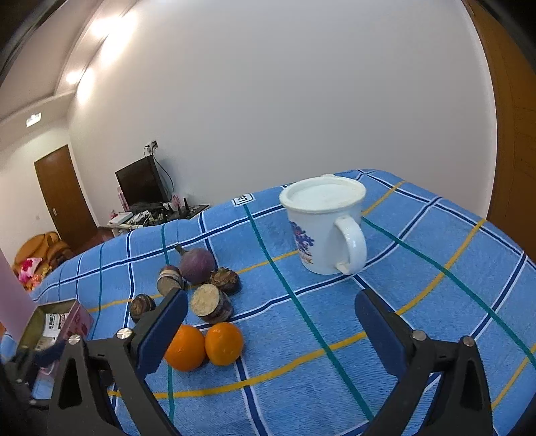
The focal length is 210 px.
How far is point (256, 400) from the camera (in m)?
0.124
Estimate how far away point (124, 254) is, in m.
0.304
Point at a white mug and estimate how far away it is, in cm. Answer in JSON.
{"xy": [321, 231], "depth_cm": 20.8}
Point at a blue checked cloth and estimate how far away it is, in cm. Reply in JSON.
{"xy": [418, 255], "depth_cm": 19.9}
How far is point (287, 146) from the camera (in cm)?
114.0
